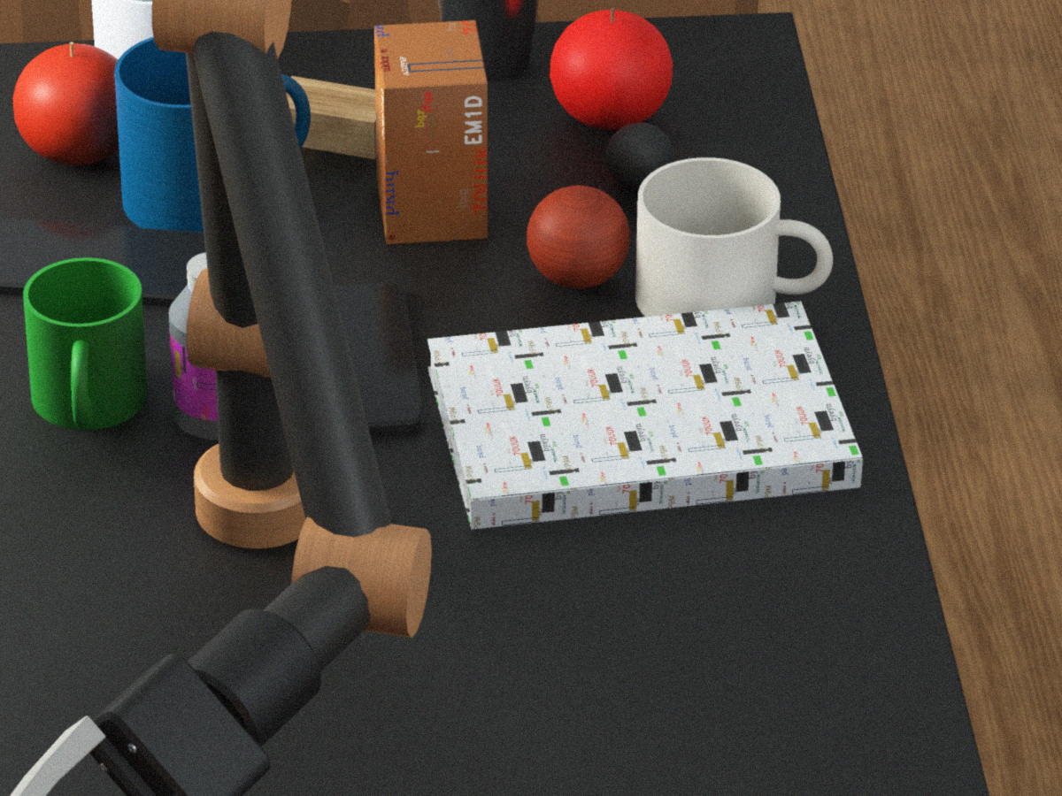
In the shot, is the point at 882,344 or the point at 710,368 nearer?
the point at 710,368

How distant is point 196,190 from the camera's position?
9.169 ft

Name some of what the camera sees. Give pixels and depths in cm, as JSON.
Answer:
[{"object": "ball", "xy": [578, 237], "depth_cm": 273.0}]

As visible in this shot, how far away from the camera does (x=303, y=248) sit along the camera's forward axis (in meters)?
2.294

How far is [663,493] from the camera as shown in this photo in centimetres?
258.6

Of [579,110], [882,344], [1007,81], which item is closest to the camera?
[579,110]

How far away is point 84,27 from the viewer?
10.737ft

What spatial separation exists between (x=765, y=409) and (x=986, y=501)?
3.246ft

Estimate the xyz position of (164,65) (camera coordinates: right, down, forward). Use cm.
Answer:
(-24.3, -22.1, 283.6)

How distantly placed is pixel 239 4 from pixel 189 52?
49 mm

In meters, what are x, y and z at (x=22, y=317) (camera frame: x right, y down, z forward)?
(-0.326, -0.051, 2.745)

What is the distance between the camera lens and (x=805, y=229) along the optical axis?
2713 millimetres

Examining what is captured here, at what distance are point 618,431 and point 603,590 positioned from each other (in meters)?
0.127

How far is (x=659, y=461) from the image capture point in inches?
102.09

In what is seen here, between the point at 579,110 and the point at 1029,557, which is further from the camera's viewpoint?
the point at 1029,557

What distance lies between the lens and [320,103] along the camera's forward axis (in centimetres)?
289.3

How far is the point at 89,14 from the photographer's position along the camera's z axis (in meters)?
3.266

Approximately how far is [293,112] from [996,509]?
931 millimetres
